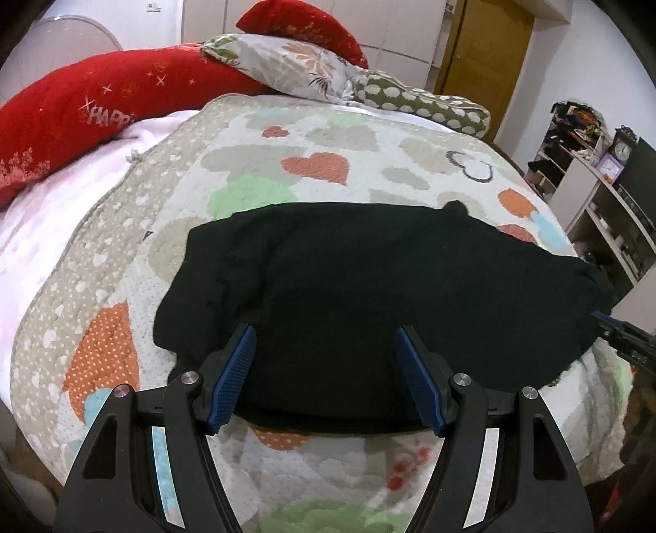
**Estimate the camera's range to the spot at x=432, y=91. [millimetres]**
2061 millimetres from the camera.

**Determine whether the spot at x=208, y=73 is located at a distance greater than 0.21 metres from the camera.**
yes

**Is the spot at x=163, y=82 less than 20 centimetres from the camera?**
no

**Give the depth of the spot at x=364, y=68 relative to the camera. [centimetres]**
78.4 centimetres, roughly.

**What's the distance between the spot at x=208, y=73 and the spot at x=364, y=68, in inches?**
Somewhere around 26.3 inches.

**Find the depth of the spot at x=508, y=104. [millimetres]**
The camera is 1949 millimetres from the spot at x=508, y=104.

